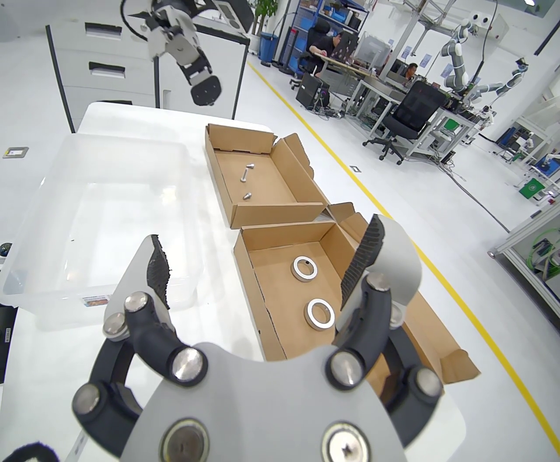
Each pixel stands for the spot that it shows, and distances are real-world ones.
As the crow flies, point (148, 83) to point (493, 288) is three hundred centimetres.
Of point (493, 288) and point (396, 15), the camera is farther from point (396, 15).
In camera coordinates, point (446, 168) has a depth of three hundred sixty-eight centimetres.
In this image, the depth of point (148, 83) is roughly eighty-eight centimetres.
